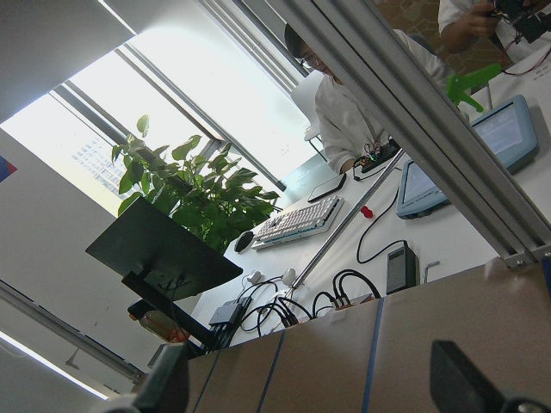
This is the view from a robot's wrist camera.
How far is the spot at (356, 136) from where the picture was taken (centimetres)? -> The spot at (356, 136) is at a depth of 155.9 cm.
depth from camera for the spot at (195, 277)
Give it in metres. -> The camera sees the spot at (195, 277) at a depth of 1.100 m.
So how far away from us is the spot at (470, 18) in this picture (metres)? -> From the lens, the spot at (470, 18) is about 1.181 m away.
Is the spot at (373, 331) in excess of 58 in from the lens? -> no
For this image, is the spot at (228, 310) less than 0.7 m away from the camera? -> no
